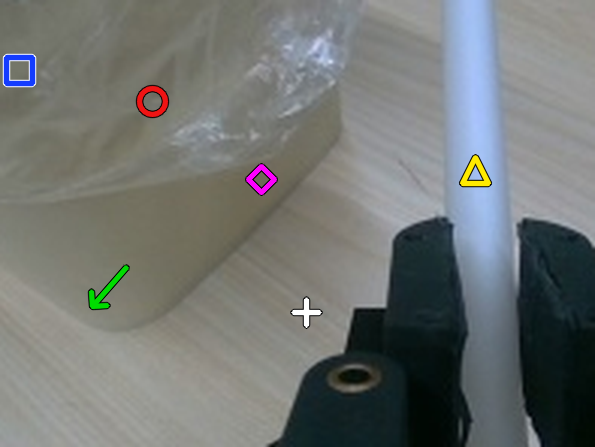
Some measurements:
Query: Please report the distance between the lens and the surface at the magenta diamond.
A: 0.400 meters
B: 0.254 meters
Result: B
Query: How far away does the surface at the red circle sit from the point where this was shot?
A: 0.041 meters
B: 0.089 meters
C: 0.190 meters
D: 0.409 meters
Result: C
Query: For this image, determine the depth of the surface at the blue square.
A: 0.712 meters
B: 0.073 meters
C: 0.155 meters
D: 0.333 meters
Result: C
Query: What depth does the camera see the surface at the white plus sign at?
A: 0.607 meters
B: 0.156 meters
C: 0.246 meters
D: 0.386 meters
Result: C
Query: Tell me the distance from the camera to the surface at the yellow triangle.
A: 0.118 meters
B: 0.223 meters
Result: A
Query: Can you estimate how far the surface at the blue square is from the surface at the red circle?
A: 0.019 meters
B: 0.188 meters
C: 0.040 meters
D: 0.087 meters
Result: C
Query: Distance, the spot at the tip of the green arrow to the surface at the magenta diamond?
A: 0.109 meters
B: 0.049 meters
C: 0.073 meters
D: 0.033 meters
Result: C
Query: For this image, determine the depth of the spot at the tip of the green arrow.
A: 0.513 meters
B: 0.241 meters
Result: B
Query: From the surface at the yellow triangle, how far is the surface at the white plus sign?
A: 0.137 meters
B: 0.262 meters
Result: A
